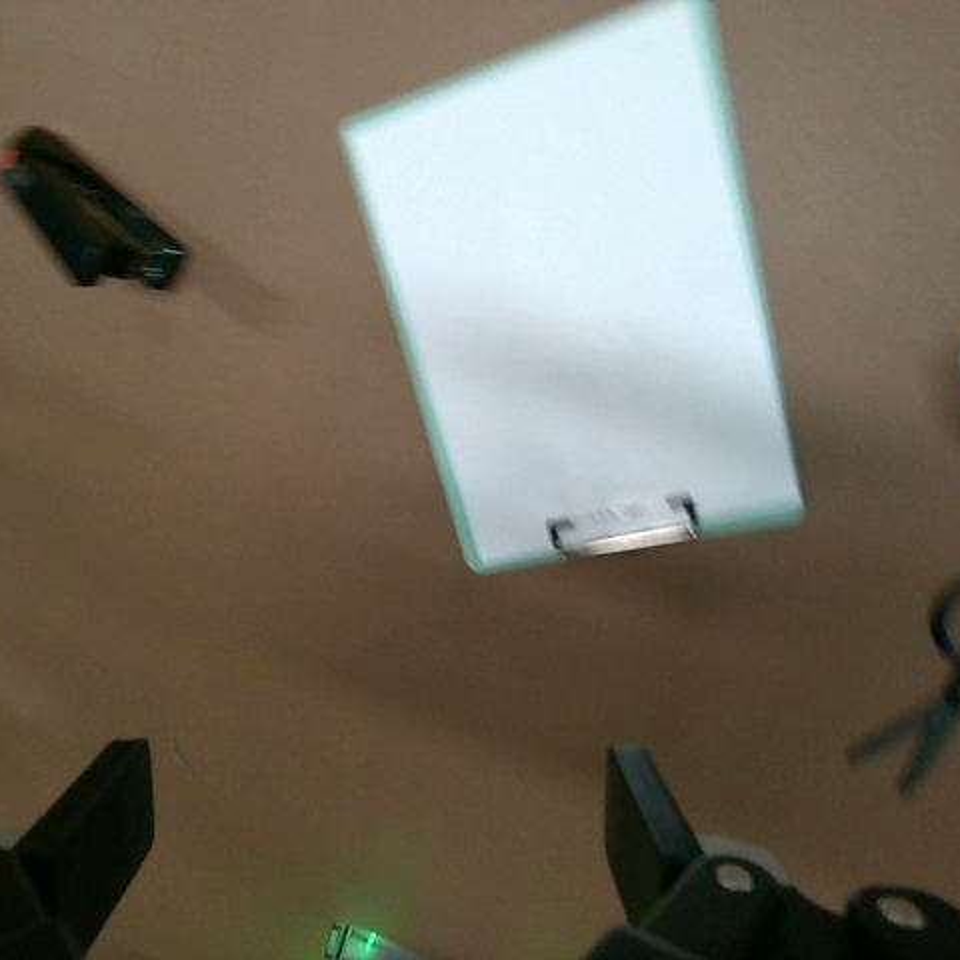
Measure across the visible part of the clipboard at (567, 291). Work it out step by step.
Physical span ≈ 31.6 cm
Edges: (523, 51), (615, 553)
Span in pixels = √((615 - 523)² + (553 - 51)²) = 510 px
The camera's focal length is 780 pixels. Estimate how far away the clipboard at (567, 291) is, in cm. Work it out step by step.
Distance = focal length × physical span / span in pixels = 780 × 31.6 / 510 = 48.3 cm
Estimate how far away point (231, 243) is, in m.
0.537
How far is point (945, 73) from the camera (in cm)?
40.3
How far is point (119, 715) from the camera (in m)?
0.689
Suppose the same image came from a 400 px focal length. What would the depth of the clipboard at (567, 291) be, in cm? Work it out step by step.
Distance = focal length × physical span / span in pixels = 400 × 31.6 / 510 = 24.8 cm
